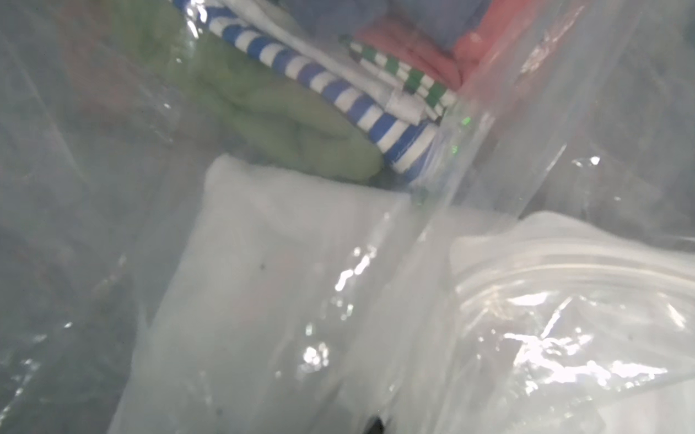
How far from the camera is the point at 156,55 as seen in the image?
157 mm

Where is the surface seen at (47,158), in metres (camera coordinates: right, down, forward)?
(-0.099, -0.018, 0.139)

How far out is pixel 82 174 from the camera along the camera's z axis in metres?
0.14

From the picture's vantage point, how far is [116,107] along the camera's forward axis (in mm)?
149

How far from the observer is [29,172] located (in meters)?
0.14

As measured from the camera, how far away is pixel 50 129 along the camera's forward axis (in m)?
0.14

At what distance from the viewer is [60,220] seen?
133mm

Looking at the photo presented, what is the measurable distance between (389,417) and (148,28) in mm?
160

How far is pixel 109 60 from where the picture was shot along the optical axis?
15.5cm

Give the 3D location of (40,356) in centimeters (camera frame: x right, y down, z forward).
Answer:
(-8.7, 3.8, 11.9)

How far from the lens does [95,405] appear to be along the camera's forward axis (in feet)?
0.39

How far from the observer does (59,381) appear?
4.62 inches

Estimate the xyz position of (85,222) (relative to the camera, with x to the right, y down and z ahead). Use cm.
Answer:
(-8.4, 0.2, 13.3)

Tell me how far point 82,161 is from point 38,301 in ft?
0.15
